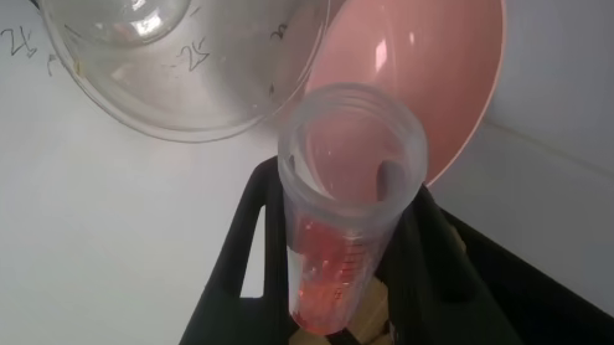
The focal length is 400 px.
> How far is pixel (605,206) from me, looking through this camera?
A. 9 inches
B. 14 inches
B. 14 inches
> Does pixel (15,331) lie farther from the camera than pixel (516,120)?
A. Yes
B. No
B. No
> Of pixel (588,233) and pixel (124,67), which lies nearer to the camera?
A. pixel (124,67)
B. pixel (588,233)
A. pixel (124,67)
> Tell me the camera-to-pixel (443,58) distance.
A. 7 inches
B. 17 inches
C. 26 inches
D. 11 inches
D. 11 inches
